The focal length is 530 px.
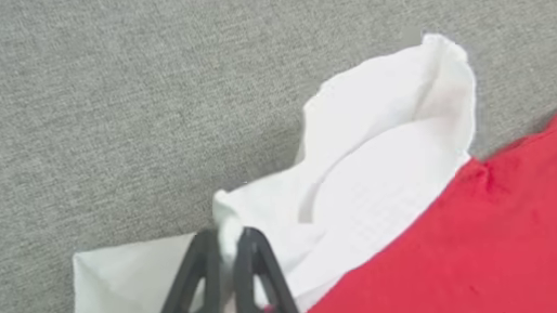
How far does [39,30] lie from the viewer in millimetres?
190

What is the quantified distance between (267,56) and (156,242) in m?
0.090

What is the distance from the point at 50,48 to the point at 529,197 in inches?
8.02

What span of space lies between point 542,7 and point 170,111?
0.204 m

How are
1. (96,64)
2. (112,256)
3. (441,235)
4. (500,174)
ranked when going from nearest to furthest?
(112,256), (96,64), (441,235), (500,174)

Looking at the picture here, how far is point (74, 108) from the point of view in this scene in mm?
182

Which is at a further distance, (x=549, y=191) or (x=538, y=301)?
(x=549, y=191)

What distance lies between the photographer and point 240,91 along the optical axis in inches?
8.19

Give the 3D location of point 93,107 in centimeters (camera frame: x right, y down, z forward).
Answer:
(-6.6, -1.8, 18.5)

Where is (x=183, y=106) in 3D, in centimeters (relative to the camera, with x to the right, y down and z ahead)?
(-3.5, -1.9, 19.7)

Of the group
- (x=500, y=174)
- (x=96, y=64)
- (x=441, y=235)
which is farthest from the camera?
(x=500, y=174)

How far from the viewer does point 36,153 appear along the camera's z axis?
171 millimetres

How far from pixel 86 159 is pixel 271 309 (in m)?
0.116

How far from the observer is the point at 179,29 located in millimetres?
210

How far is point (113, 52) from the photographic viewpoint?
0.196 meters

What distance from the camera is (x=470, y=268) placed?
0.705 feet

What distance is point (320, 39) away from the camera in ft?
0.758

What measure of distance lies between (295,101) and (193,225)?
6.7cm

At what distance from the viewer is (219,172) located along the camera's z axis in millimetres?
192

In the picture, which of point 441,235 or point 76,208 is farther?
point 441,235

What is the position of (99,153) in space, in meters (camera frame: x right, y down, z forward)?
(-0.062, -0.001, 0.179)

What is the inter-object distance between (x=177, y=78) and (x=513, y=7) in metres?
0.178
